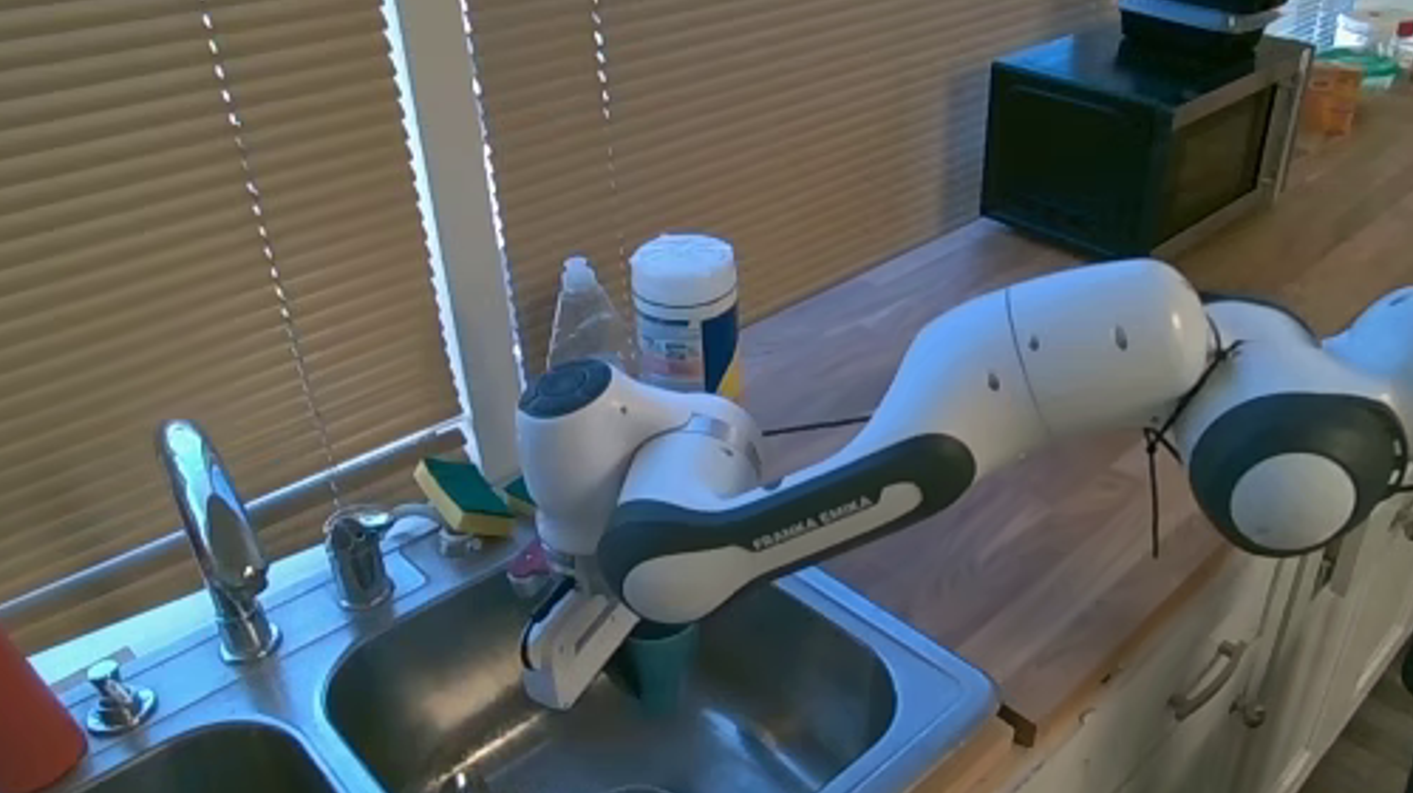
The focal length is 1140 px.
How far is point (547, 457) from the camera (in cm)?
80.8
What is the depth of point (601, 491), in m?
0.830
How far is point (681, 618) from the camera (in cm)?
76.9
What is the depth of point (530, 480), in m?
0.832
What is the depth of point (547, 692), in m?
0.883
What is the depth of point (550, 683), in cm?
87.5
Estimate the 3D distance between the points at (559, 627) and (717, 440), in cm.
19.7
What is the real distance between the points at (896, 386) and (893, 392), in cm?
0.5
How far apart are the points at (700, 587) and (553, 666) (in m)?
0.188
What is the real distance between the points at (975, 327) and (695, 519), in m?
0.220
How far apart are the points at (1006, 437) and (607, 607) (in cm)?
37.3
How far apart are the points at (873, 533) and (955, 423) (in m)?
0.090
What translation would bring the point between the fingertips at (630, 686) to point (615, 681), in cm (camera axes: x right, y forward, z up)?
-1.0, -1.7, 1.0
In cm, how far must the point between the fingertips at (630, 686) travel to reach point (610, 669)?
4.2
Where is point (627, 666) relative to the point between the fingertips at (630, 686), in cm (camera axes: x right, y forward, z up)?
0.3, -3.8, 2.8
